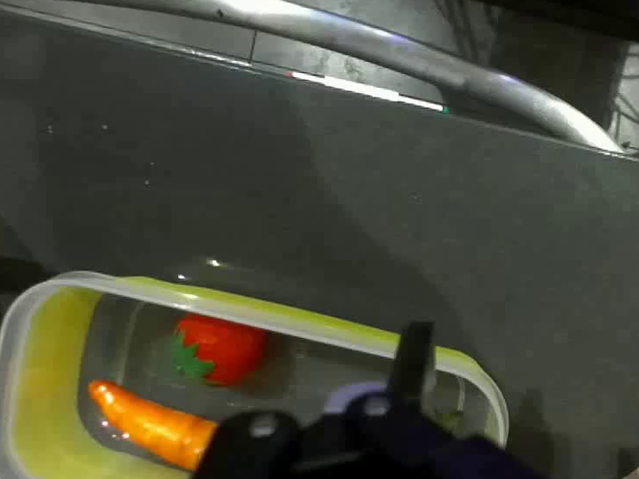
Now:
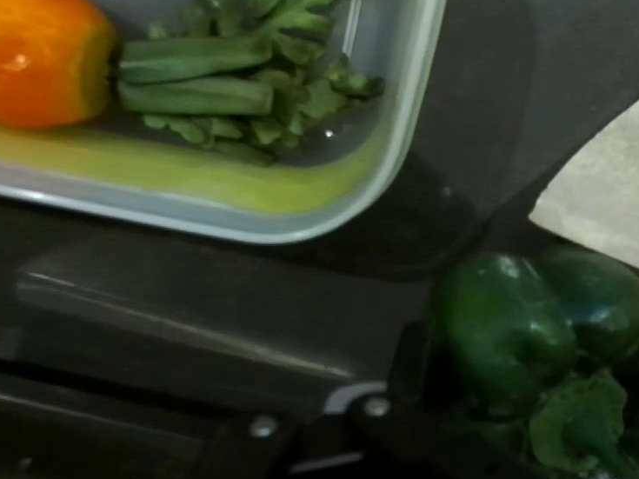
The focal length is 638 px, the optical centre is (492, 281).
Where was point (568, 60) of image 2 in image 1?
[572, 459]
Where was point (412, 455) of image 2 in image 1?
on the gripper
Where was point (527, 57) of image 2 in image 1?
[548, 458]
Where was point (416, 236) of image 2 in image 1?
out of view
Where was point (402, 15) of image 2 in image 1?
hidden
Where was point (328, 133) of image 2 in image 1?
out of view
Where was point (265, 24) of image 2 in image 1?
hidden
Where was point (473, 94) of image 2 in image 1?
hidden
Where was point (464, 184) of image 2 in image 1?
out of view
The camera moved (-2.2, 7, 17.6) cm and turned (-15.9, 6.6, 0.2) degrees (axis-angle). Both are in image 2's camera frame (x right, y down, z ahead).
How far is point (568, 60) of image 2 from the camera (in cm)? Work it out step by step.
Match in image 1: (572, 459)
Lens distortion: small
Corrected for the turn = (572, 459) rotated by (15.9, -6.6, -0.2) degrees = (496, 277)
Disparity in y = 277 - 60 = 217 px
Pixels from centre = 277 - 281 = -4 px
Depth = (focal length * move down - pixels from centre * move ahead) / disparity = (638 * 7 - (-4) * 17.6) / 217 = (4466 - (-70.4)) / 217 = 4536.4 / 217 = 20.9 cm
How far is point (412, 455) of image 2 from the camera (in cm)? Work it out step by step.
Match in image 1: it moves with the camera, so can't triangulate
Estimated depth: about 9.7 cm
